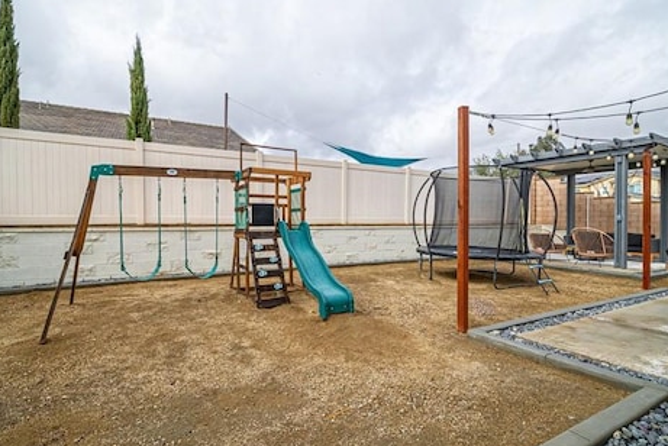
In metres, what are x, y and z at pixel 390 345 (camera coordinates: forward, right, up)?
(2.91, 0.47, -1.03)

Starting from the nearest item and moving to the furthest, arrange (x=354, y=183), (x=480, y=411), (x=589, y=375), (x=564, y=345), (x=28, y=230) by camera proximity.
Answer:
(x=480, y=411) < (x=589, y=375) < (x=564, y=345) < (x=28, y=230) < (x=354, y=183)

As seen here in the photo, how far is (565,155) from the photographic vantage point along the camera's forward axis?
25.3 feet

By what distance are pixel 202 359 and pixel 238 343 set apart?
1.25 feet

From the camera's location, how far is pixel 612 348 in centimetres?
274

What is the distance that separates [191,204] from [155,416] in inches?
179

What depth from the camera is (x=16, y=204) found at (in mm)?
4793

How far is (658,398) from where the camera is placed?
1929mm

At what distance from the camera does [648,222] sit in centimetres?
511

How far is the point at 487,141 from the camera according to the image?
6.96m

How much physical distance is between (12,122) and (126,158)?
3232 millimetres

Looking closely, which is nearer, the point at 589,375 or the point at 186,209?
the point at 589,375

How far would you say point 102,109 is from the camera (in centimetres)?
1393

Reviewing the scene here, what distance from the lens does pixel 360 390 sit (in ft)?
7.07

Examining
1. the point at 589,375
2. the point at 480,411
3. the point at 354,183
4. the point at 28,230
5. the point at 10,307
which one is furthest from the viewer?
the point at 354,183

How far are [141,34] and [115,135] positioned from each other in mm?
4719

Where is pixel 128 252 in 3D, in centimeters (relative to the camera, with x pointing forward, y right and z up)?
(539, -316, -46)

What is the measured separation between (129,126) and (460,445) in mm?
9318

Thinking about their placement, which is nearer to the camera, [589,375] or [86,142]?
[589,375]

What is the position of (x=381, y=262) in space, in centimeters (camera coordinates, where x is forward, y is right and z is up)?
(783, 108, -90)

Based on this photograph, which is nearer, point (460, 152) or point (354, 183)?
point (460, 152)

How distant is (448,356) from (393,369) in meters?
0.51

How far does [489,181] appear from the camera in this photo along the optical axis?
21.6ft
